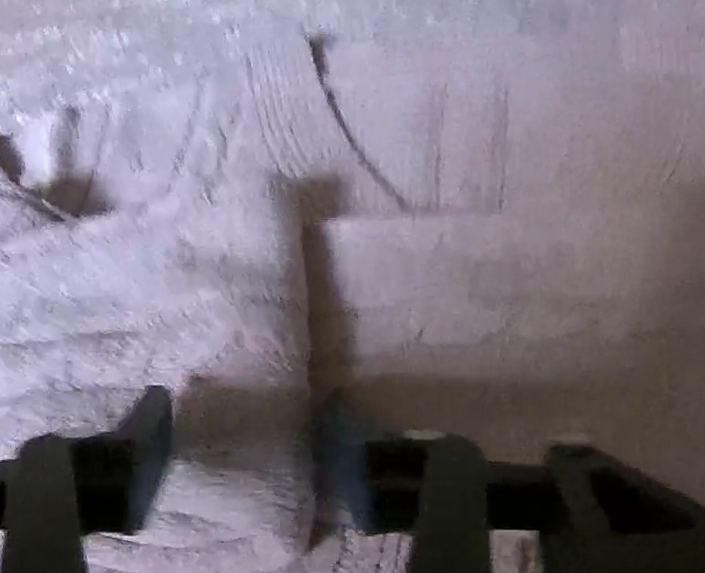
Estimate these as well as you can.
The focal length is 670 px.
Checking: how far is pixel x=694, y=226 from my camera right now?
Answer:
Roughly 220 millimetres.
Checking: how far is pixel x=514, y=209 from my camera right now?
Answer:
Roughly 235 millimetres.
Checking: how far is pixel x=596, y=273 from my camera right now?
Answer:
Roughly 212 millimetres.
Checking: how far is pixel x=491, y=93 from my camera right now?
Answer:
Roughly 284 millimetres.
